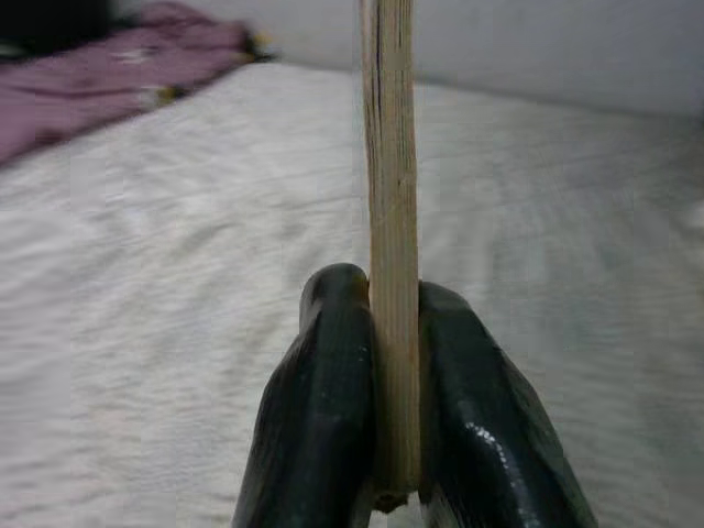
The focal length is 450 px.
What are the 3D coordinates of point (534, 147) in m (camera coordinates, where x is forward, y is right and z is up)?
(0.933, 0.377, 0.242)

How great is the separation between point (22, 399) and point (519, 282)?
50.6 centimetres

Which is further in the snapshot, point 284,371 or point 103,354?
point 103,354

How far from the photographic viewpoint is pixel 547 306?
50.3cm

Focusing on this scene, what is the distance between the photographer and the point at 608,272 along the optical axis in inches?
22.51

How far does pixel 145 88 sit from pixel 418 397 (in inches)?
43.16

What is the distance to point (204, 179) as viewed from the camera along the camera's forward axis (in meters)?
0.699

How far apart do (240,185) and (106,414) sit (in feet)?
1.371

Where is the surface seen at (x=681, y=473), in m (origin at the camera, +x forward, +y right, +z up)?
(0.348, 0.256, -0.165)

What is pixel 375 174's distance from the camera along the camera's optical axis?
0.255 ft

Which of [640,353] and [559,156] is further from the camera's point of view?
[559,156]

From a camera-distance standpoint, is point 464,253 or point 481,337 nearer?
point 481,337

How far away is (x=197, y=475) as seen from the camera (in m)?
0.315

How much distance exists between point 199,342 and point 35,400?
0.131 meters

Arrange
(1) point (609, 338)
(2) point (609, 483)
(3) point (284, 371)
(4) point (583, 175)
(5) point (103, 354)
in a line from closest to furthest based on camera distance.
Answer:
1. (3) point (284, 371)
2. (2) point (609, 483)
3. (5) point (103, 354)
4. (1) point (609, 338)
5. (4) point (583, 175)

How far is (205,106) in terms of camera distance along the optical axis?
100.0 centimetres

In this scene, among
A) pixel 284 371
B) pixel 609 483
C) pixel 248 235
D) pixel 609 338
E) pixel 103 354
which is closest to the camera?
pixel 284 371

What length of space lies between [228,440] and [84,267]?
29.3cm

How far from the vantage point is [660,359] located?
450 mm

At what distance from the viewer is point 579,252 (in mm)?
606

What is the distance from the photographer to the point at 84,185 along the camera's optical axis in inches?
26.01

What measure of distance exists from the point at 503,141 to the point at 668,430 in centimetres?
69.9

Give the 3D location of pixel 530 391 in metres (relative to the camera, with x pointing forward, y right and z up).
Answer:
(0.064, 0.026, -0.019)
